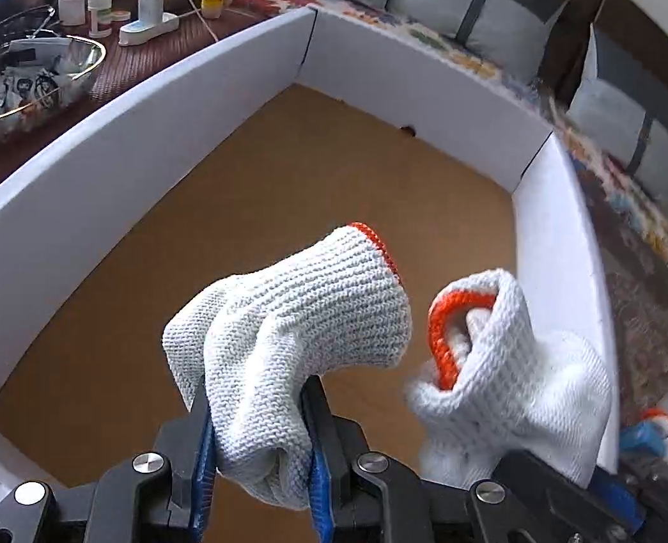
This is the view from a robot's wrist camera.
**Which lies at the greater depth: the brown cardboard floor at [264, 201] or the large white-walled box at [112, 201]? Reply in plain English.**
Of the pair the brown cardboard floor at [264, 201] and the large white-walled box at [112, 201], the one farther out is the brown cardboard floor.

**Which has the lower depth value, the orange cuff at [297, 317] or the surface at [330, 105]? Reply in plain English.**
In the depth comparison of the orange cuff at [297, 317] and the surface at [330, 105], the closer one is the orange cuff at [297, 317].

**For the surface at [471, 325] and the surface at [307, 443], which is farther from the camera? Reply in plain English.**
Out of the surface at [471, 325] and the surface at [307, 443], the one further from the camera is the surface at [471, 325].

